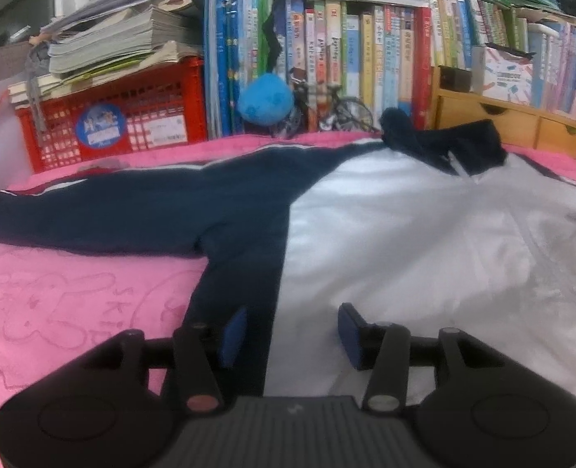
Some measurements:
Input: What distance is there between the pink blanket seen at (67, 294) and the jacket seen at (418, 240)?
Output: About 26.0 cm.
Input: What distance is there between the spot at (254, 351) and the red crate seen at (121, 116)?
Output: About 43.9 cm.
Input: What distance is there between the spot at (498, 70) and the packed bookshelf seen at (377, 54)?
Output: About 22.6 cm.
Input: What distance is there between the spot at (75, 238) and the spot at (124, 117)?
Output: About 26.3 cm.
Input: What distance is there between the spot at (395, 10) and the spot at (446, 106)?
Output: About 18.1 cm.
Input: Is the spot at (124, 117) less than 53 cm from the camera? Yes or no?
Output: Yes.
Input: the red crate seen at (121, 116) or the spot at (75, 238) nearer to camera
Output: The spot at (75, 238).
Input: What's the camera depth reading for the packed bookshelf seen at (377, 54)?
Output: About 42.5 cm.
